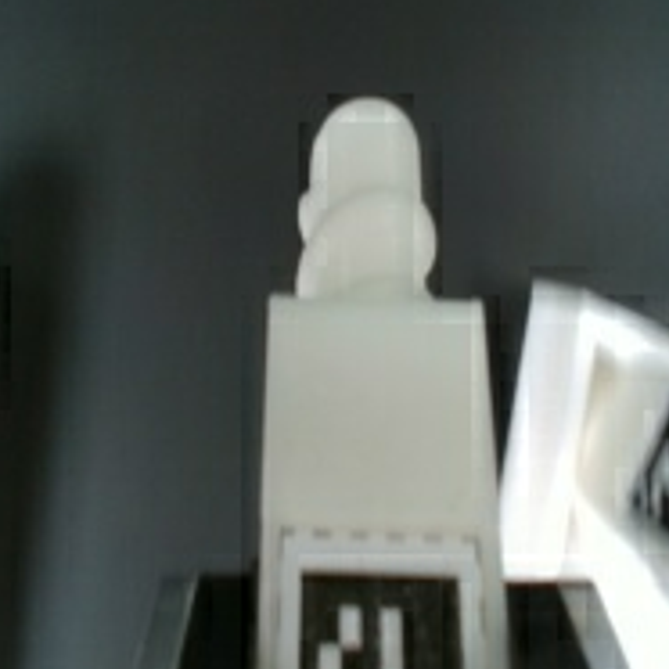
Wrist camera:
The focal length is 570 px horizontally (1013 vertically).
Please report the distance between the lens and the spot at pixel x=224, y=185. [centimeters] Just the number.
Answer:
18.5
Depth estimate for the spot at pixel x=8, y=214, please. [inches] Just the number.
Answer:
7.0
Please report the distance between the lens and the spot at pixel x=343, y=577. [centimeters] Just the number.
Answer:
7.3
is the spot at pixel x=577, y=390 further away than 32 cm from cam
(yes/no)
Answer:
No
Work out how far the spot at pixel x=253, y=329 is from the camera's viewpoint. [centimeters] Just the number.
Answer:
18.8
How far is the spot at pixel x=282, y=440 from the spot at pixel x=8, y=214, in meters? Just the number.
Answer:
0.143
